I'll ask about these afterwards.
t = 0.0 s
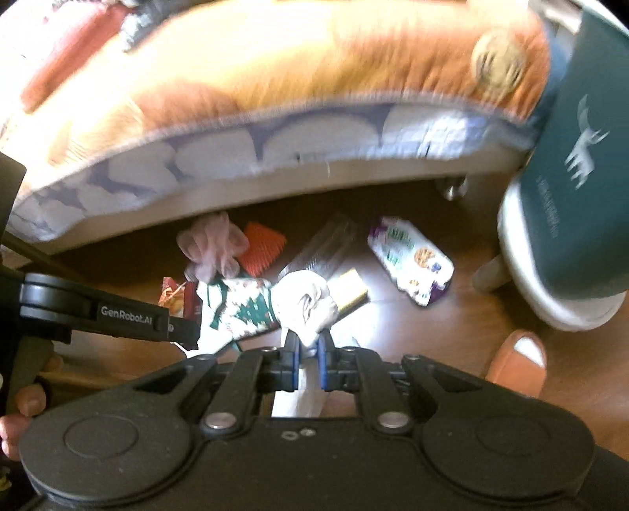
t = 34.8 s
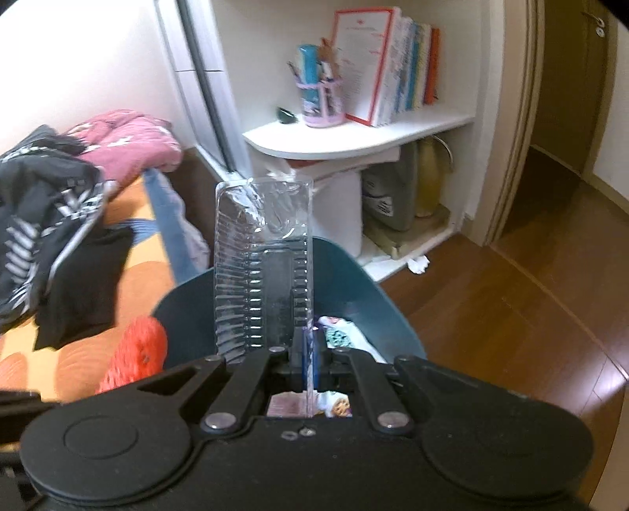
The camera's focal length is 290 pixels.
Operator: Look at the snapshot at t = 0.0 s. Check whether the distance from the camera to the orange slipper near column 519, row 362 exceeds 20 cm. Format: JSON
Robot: {"value": true}
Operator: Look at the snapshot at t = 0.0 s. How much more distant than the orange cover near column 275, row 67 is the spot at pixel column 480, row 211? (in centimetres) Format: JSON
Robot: {"value_cm": 29.0}
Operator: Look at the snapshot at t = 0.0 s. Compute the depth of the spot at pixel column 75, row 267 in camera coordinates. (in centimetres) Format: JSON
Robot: {"value_cm": 71.2}
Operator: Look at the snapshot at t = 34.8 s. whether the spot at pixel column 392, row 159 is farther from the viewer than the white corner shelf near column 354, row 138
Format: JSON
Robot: {"value": true}
